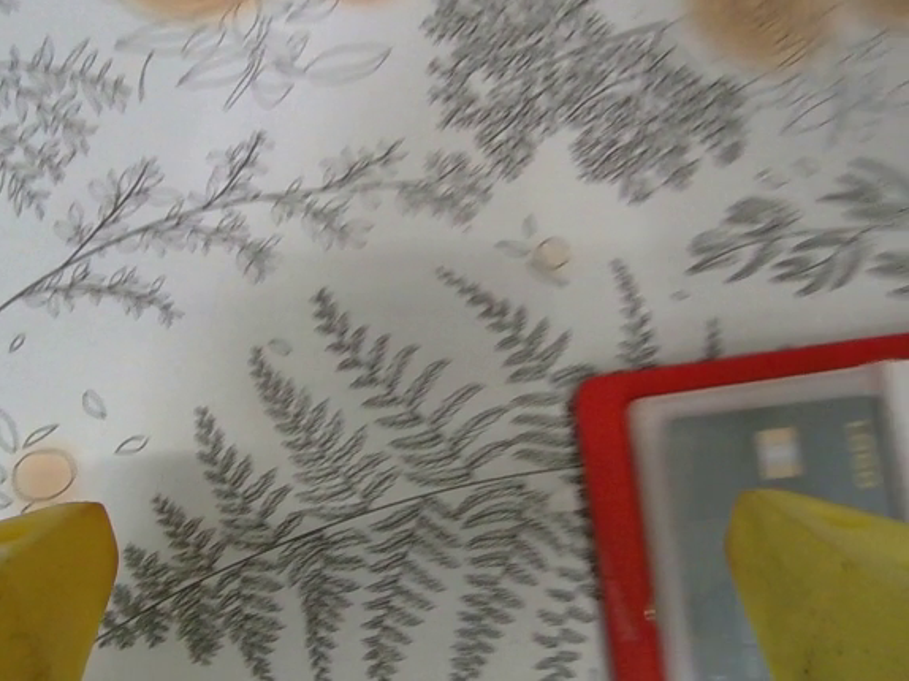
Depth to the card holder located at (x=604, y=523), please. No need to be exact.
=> 14 cm
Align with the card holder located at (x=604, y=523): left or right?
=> Right
